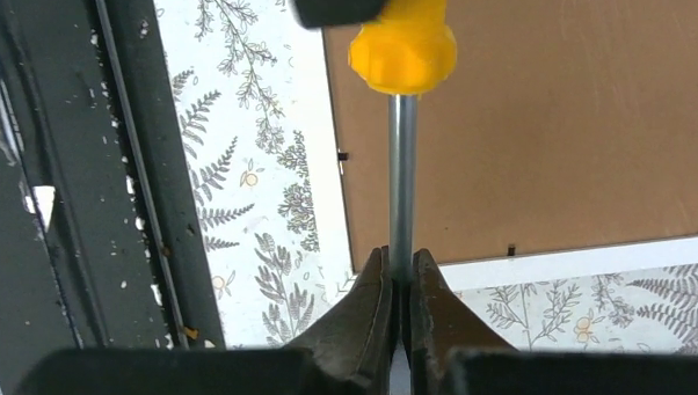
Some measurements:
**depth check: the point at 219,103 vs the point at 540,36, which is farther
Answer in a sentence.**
It would be the point at 219,103.

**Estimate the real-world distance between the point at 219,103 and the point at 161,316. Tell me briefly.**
Best guess: 148 mm.

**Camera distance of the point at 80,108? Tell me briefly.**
322 mm or so.

